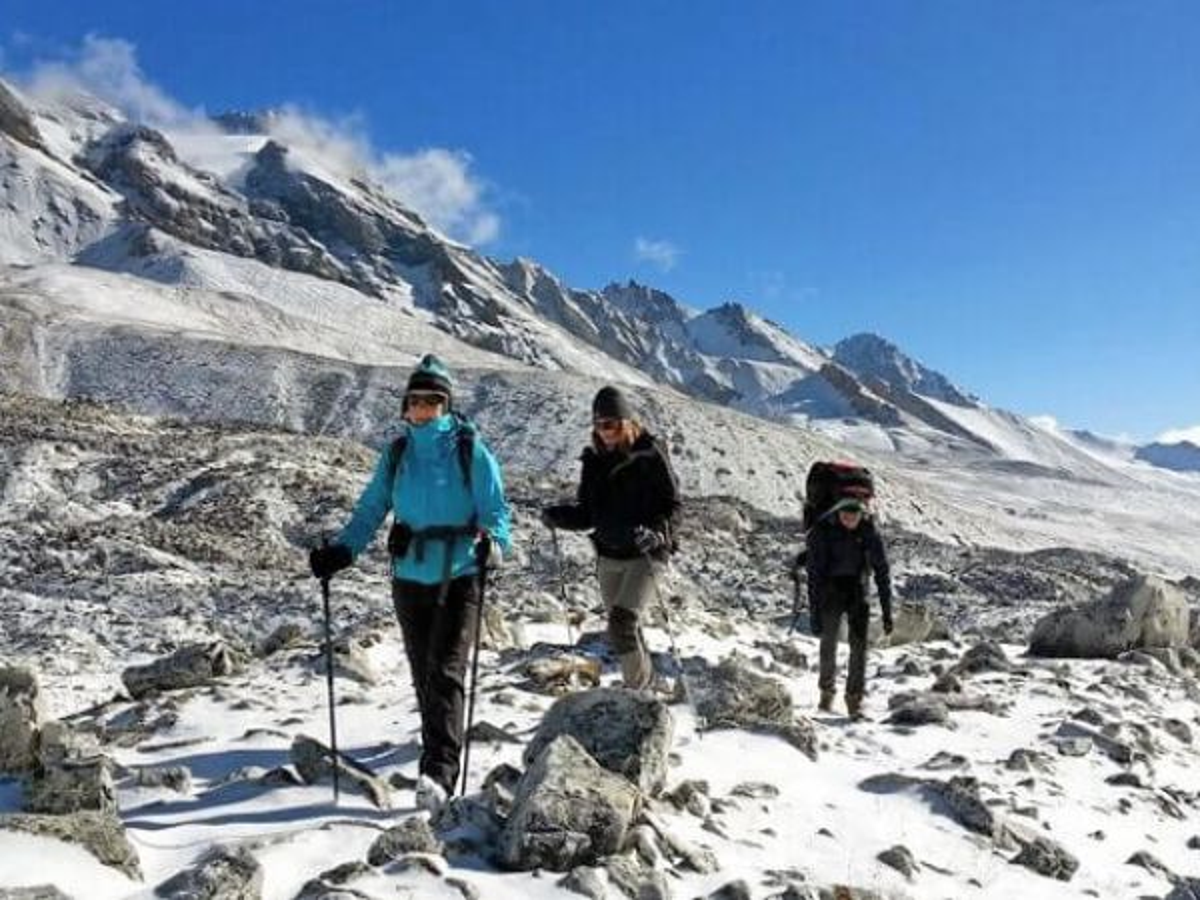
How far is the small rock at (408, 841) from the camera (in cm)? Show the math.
Edges: (366, 856), (440, 841)
Actual size ≈ 36.6 cm
Size in pixels = √((440 − 366)² + (856 − 841)²) = 76 px
Focal length ≈ 1090 px
Distance = focal length × actual size ÷ size in pixels = 1090 × 36.6 ÷ 76 = 524.9 cm
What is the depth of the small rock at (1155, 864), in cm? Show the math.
Edges: (1129, 856), (1178, 877)
Actual size ≈ 35.6 cm
Size in pixels = √((1178 − 1129)² + (877 − 856)²) = 53 px
Distance = focal length × actual size ÷ size in pixels = 1090 × 35.6 ÷ 53 = 732.2 cm
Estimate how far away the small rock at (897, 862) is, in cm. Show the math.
Edges: (882, 850), (918, 872)
Actual size ≈ 25.0 cm
Size in pixels = √((918 − 882)² + (872 − 850)²) = 42 px
Distance = focal length × actual size ÷ size in pixels = 1090 × 25.0 ÷ 42 = 648.8 cm
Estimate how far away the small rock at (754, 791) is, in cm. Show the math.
Edges: (730, 790), (780, 791)
Actual size ≈ 33.2 cm
Size in pixels = √((780 − 730)² + (791 − 790)²) = 50 px
Distance = focal length × actual size ÷ size in pixels = 1090 × 33.2 ÷ 50 = 723.8 cm
